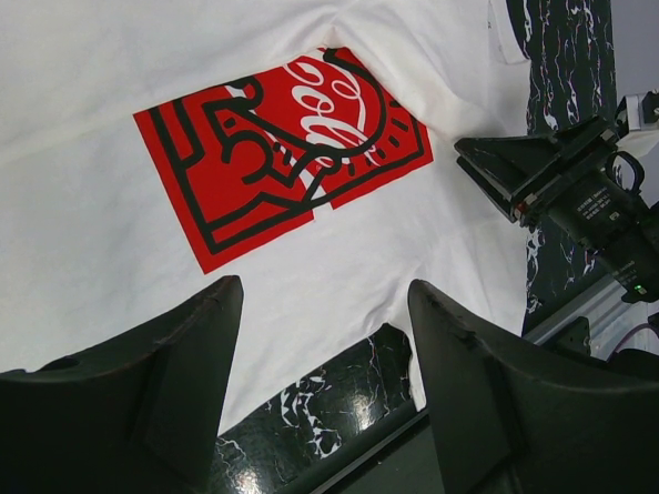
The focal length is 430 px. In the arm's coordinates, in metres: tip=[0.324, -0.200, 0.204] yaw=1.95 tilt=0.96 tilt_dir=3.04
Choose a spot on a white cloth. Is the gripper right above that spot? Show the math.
White cloth: pixel (82, 255)
Where the gripper would land: (177, 244)
Gap right in the image ≈ -0.059 m
Gap up in the image ≈ -0.005 m
Image right, in the arm's axes = (cos(yaw), sin(yaw)) = (cos(1.95), sin(1.95)) = (-0.370, 0.929)
Image up, in the arm's axes = (-sin(yaw), cos(yaw)) = (-0.929, -0.370)
Move = gap right * image right + gap up * image up = -0.059 * (-0.370, 0.929) + (-0.005) * (-0.929, -0.370) = (0.026, -0.053) m
New position = tip + move = (0.324, -0.200) + (0.026, -0.053) = (0.350, -0.253) m
Length of the move = sqrt(0.026^2 + (-0.053)^2) = 0.059 m
Lined up (within 0.02 m)? 0.059 >= 0.02, so no
